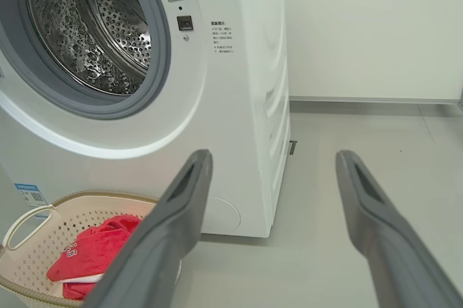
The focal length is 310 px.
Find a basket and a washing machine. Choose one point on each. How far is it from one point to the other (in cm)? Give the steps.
Basket: at (19, 263), depth ~ 56.5 cm
Washing machine: at (68, 20), depth ~ 63.0 cm
Offset across the image ~ 47.5 cm
Depth offset = 63.0 - 56.5 = 6.5 cm
Distance = sqrt(offset across the image**2 + depth offset**2) = sqrt(47.5**2 + 6.5**2) = 47.9 cm
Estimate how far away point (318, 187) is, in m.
0.855
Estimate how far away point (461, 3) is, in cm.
90.3
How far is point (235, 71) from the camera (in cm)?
48.5
